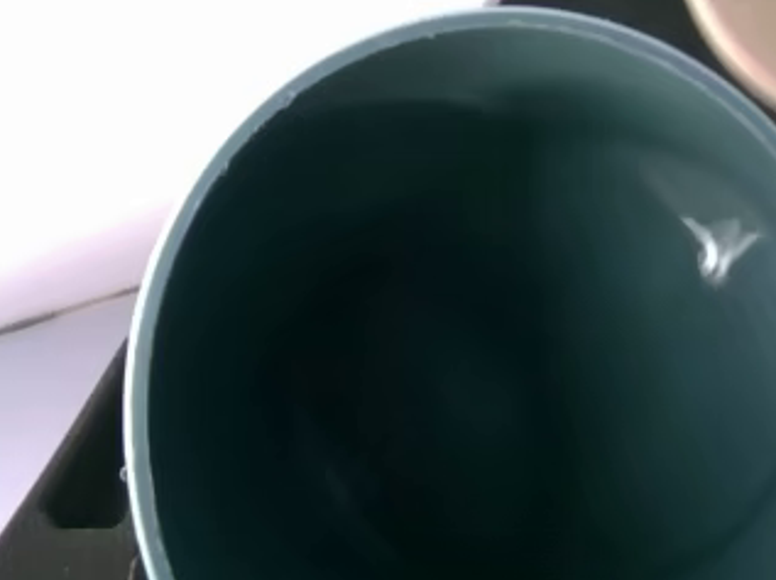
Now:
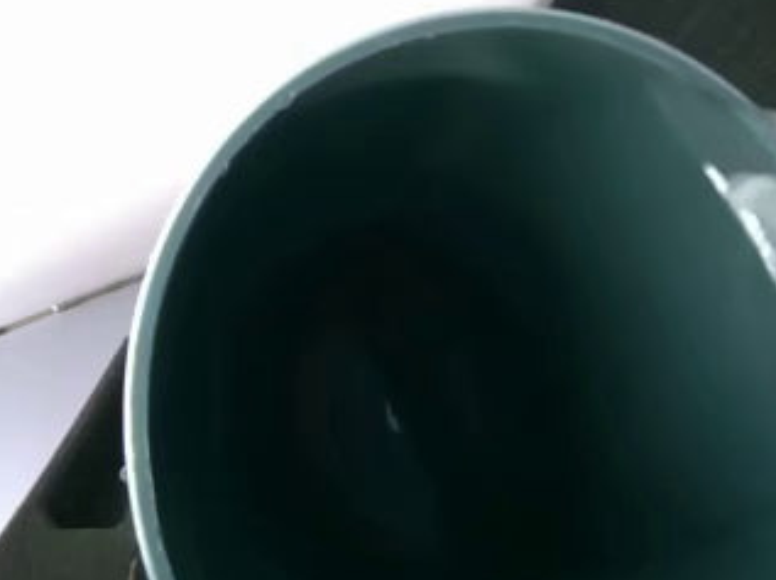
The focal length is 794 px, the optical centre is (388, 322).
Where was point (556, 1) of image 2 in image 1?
hidden
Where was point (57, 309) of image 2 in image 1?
out of view
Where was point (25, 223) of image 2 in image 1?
out of view
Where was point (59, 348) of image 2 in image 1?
out of view
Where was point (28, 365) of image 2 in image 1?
out of view
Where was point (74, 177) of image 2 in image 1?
out of view
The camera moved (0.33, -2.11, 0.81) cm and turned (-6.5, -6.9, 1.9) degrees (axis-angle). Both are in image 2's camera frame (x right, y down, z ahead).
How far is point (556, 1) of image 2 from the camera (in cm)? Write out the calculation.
Match in image 1: hidden, so can't triangulate
Estimated depth ≈ 31.0 cm
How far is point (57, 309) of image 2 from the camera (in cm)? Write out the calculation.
Match in image 1: out of view, so can't triangulate
Estimated depth ≈ 40.4 cm
